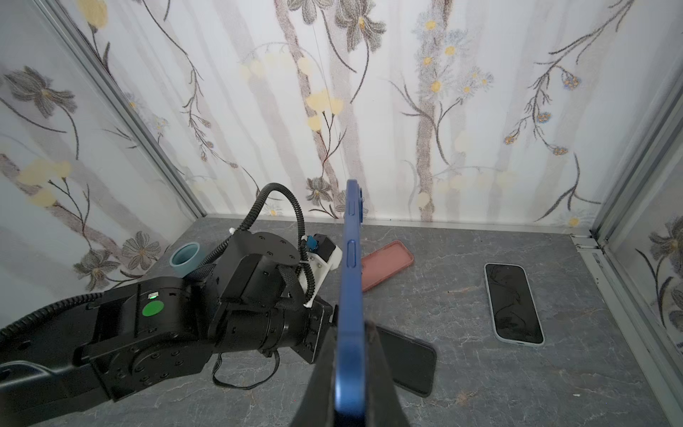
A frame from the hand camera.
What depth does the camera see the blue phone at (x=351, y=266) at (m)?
Around 0.095 m.
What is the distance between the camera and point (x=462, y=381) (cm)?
Around 38.8 cm.
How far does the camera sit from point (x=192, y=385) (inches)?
Around 18.1 in.
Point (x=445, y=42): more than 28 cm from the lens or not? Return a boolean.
True
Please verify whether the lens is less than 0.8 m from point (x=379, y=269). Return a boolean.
True
